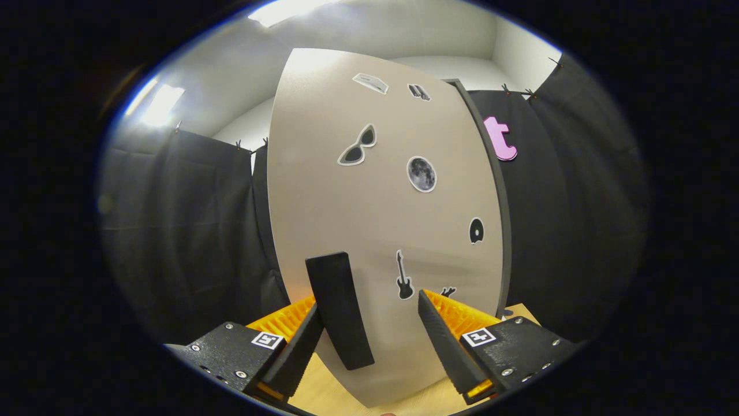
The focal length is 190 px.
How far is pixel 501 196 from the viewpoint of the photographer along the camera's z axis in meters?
0.30

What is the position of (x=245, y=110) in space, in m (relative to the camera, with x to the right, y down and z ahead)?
(-1.916, -1.805, 1.891)

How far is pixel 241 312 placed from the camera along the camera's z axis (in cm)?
77.4

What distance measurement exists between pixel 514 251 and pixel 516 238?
75 mm

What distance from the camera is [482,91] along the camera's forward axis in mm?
770

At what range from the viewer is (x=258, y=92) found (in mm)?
1653

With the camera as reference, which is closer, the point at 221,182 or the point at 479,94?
the point at 479,94

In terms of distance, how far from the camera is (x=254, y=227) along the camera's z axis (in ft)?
3.48

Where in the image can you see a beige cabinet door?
[369,219]

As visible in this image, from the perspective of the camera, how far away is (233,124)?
2014mm

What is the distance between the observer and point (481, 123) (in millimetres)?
308

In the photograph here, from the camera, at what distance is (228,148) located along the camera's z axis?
38.15 inches

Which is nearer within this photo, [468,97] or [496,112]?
[468,97]

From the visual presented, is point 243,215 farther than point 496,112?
Yes

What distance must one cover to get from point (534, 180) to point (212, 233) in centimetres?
178.8

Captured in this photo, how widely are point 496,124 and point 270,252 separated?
159.5 cm

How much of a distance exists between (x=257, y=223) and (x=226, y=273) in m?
0.44

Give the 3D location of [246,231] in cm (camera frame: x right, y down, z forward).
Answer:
(-80.8, 11.9, 100.4)

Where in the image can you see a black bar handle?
[339,309]
